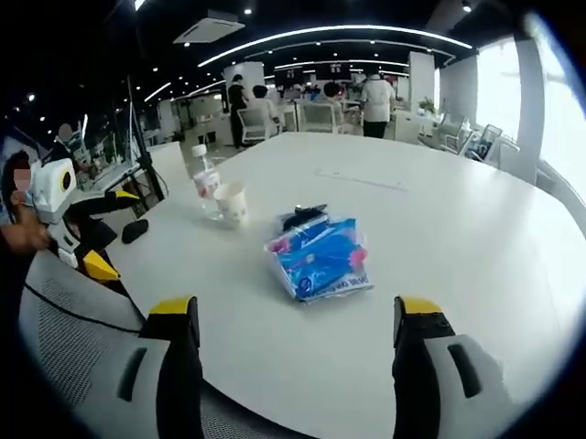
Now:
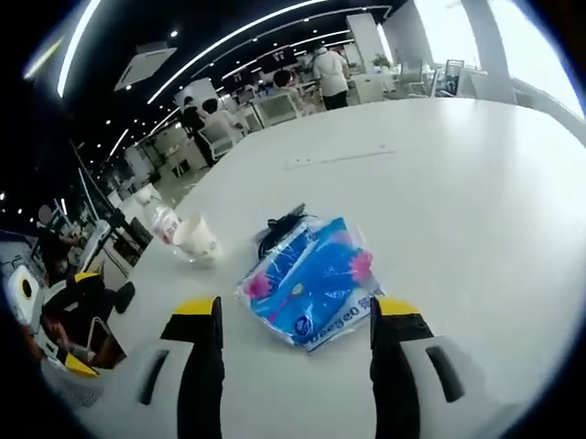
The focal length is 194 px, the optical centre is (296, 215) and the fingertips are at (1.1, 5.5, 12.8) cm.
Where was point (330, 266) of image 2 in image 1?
[334, 250]
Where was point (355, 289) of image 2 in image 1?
[348, 271]
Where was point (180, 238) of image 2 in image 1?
[221, 195]
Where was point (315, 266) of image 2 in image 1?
[325, 246]
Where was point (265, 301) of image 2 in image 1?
[289, 254]
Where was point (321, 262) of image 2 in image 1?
[330, 245]
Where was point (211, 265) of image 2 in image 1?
[235, 227]
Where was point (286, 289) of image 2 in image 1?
[302, 254]
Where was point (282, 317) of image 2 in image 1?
[293, 273]
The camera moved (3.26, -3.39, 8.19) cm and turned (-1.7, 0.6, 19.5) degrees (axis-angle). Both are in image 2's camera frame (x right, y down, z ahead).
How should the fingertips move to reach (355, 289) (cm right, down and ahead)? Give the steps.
In image 1: (348, 271)
Lens distortion: too large to triangulate
Depth ≈ 18.8 cm
Right of the camera ≈ 6.3 cm
Down from the camera ≈ 7.8 cm
Offset = (right, down, depth) - fingertips = (6.3, 7.8, 18.8) - (1.1, 5.5, 12.8) = (5.2, 2.3, 6.0) cm
Would the fingertips close on that exact spot? no
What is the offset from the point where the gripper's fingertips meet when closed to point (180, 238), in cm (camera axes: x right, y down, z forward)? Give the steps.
In image 1: (221, 195)
Lens distortion: too large to triangulate
Depth ≈ 28.4 cm
Right of the camera ≈ -19.5 cm
Down from the camera ≈ 3.8 cm
Offset = (right, down, depth) - fingertips = (-19.5, 3.8, 28.4) - (1.1, 5.5, 12.8) = (-20.6, -1.7, 15.6) cm
Would the fingertips close on that exact spot? no
